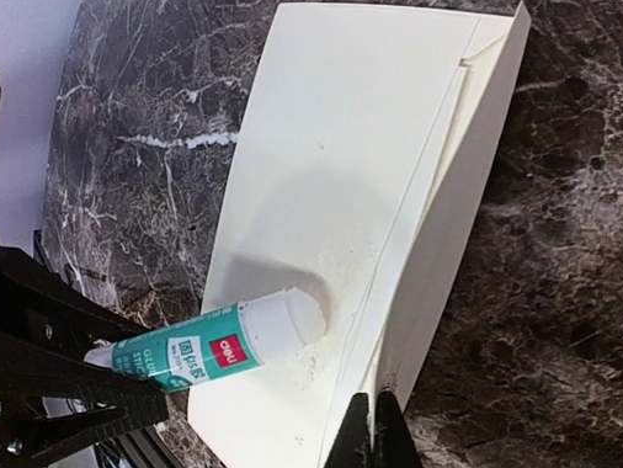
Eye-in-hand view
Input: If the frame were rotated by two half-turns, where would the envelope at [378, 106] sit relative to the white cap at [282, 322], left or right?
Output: right
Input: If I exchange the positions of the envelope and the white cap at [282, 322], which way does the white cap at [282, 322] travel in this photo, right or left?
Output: right
